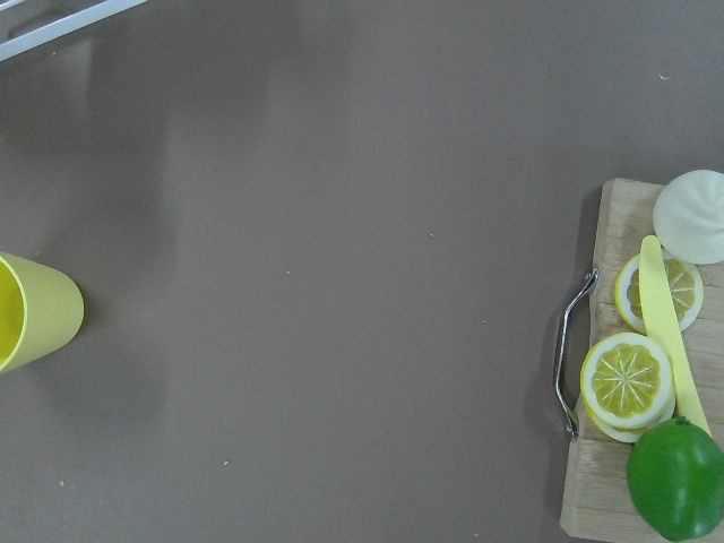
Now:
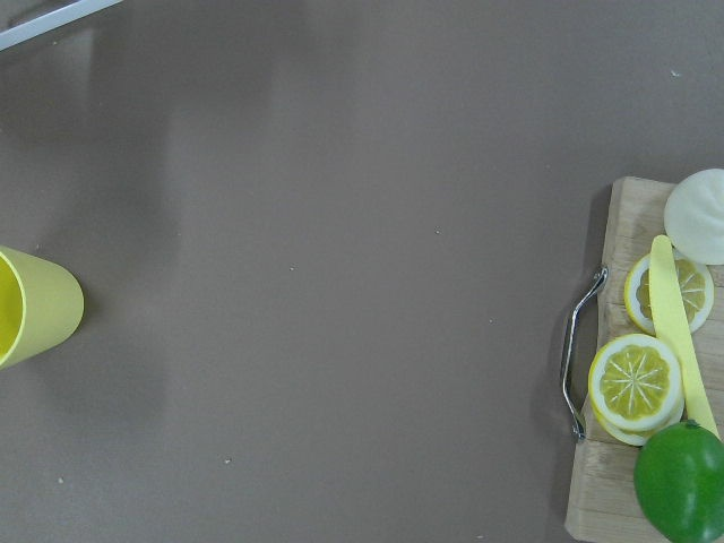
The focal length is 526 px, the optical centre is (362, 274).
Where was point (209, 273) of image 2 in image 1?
[207, 277]
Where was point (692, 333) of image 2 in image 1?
[682, 331]
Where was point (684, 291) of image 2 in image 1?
[674, 290]
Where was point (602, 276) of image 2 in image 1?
[593, 277]
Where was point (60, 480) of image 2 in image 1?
[61, 482]
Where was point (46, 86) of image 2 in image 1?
[46, 95]
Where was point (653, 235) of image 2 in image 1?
[642, 236]
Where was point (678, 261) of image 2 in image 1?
[667, 261]
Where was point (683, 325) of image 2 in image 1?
[673, 324]
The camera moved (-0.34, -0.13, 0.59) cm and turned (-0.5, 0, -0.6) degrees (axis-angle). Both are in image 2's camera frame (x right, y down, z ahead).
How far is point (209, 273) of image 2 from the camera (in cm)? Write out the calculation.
Same point in image 1: (207, 277)
Lens distortion: small
Corrected for the turn = (207, 277) rotated by (0.5, 0, 0.6) degrees = (207, 271)
Shift in x = 207 - 209 = -2 px, too small to triangulate
Estimated depth: about 34.9 cm
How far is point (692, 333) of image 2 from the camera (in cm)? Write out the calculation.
Same point in image 1: (682, 331)
Lens distortion: small
Corrected for the turn = (682, 331) rotated by (0.5, 0, 0.6) degrees = (681, 330)
Shift in x = 681 - 692 = -11 px
Pixels from centre = 681 - 362 = 319 px
Depth = (focal length * move right - pixels from centre * move ahead) / shift = (526 * (-0.34) - 319 * 0.59) / (-11) = (-178.84 - 188.21) / (-11) = -367.05 / (-11) = 33.4 cm
